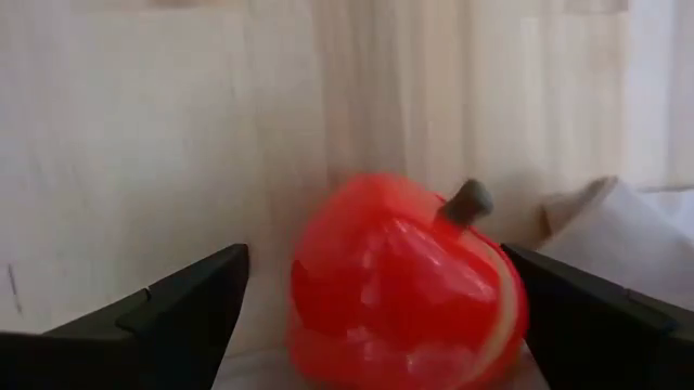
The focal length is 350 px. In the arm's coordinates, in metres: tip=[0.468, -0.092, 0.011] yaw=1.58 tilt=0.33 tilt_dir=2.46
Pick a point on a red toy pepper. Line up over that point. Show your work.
Red toy pepper: at (407, 284)
Spot straight below the gripper: (378, 257)
Offset right in the image ≈ -0.007 m, after correcting for the viewing angle (in raw pixels, the point is right of the landing spot)
Offset up in the image ≈ 0.005 m, after correcting for the viewing angle (in raw pixels, the point is below the landing spot)
Image right, in the arm's axes = (cos(yaw), sin(yaw)) = (cos(1.58), sin(1.58)) = (-0.009, 1.000)
Image up, in the arm's axes = (-sin(yaw), cos(yaw)) = (-1.000, -0.009)
Move = offset right × image right + offset up × image up = -0.007 × (-0.009, 1.000) + 0.005 × (-1.000, -0.009) = (-0.005, -0.007) m
Goal = tip + move = (0.468, -0.092) + (-0.005, -0.007) = (0.463, -0.099) m
Length of the move = √((-0.005)² + (-0.007)²) = 0.009 m
Lined up to begin with (within 0.02 m)? 0.009 < 0.02, so yes
